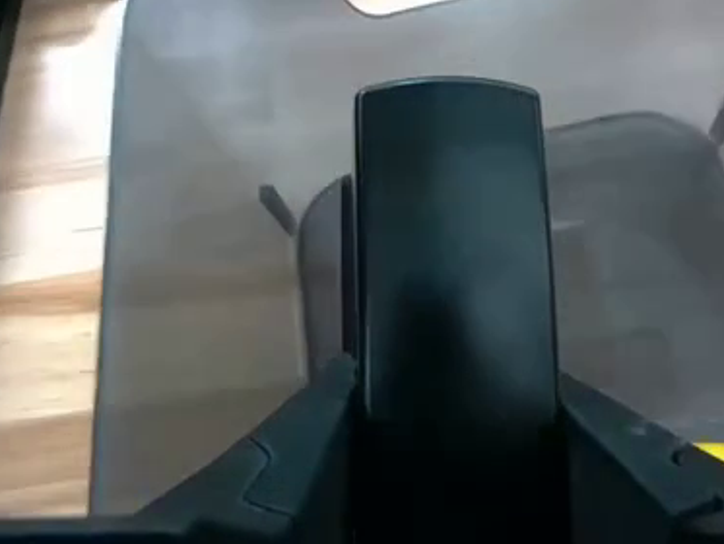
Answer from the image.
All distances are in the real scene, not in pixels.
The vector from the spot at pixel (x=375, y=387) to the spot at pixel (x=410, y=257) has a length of 1.9cm.
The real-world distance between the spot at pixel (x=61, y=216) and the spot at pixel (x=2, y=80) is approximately 6.9cm.
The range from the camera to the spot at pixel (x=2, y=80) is 23.6cm.
